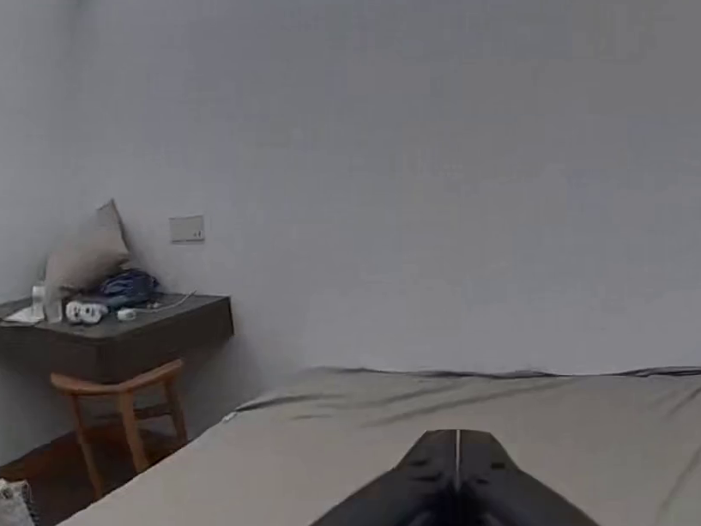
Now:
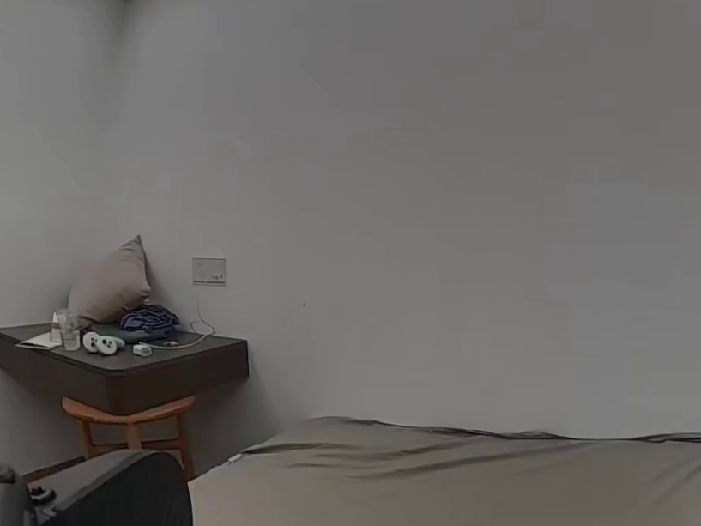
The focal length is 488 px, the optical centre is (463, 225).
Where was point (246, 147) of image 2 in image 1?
[218, 100]
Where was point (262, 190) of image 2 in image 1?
[236, 143]
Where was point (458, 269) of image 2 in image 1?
[440, 211]
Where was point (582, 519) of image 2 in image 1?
[578, 453]
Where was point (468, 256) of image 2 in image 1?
[449, 199]
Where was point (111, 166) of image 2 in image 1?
[80, 131]
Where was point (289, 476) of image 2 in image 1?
[285, 429]
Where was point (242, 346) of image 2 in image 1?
[225, 302]
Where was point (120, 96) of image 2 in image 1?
[85, 59]
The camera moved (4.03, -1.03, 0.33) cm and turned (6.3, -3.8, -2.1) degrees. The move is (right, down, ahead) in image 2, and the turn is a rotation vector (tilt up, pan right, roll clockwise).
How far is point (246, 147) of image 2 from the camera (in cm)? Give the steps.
In image 1: (218, 100)
Lens distortion: too large to triangulate
Depth by eye ≈ 169.8 cm
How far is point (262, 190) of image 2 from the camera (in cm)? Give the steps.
In image 1: (236, 143)
Lens distortion: too large to triangulate
Depth by eye ≈ 166.7 cm
